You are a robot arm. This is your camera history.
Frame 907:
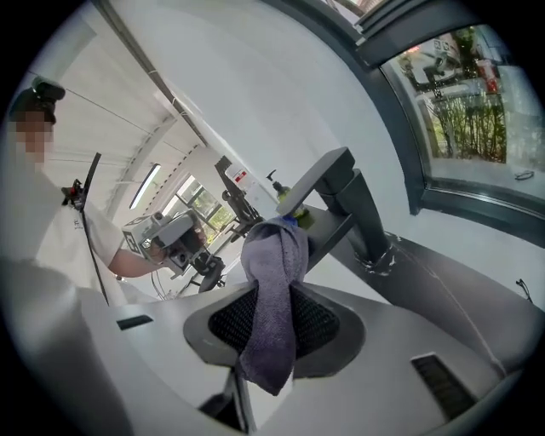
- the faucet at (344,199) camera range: 122 mm
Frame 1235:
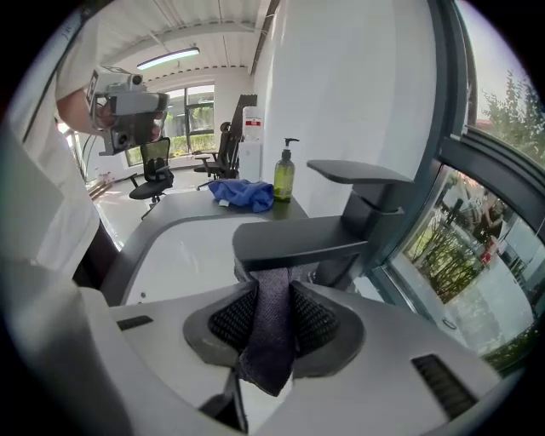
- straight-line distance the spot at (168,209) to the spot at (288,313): 437 mm
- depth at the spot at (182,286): 180 mm
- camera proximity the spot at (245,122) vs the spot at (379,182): The spot at (379,182)
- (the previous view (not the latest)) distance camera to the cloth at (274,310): 94 mm
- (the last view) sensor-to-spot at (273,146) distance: 1016 mm
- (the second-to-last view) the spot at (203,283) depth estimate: 1644 mm
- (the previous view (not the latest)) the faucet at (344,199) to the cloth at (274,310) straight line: 123 mm
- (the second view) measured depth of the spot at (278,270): 103 mm
